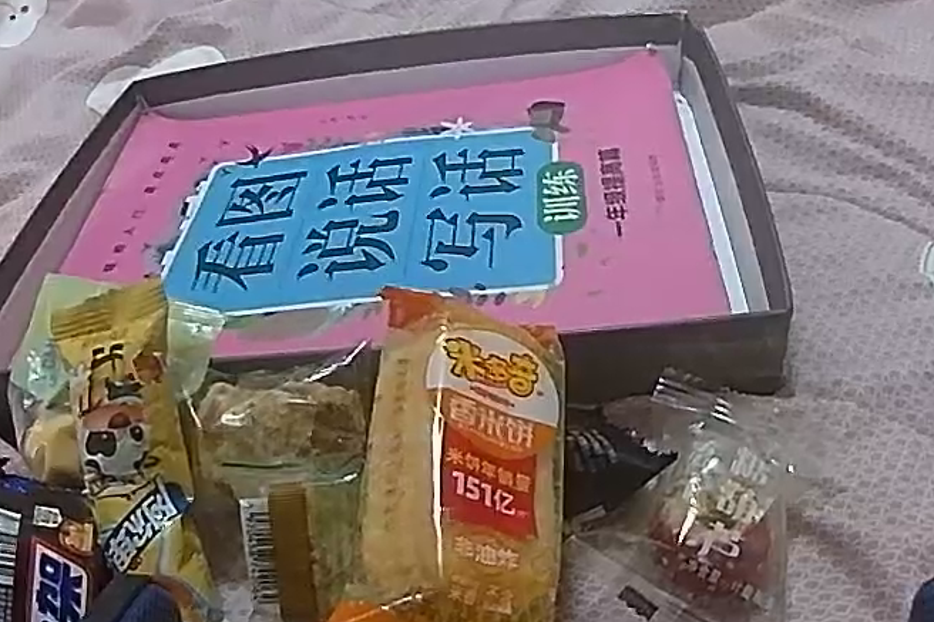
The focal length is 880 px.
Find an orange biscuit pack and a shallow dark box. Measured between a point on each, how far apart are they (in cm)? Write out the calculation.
Orange biscuit pack: at (460, 477), depth: about 19.3 cm
Shallow dark box: at (738, 349), depth: about 25.9 cm
Difference across the image: about 8.1 cm
Depth difference = 25.9 - 19.3 = 6.6 cm
Straight-line distance = sqrt(difference across the image^2 + depth difference^2) = sqrt(8.1^2 + 6.6^2) = 10.4 cm
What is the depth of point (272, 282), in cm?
33.2
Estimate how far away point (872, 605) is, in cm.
20.2
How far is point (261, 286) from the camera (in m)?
0.332
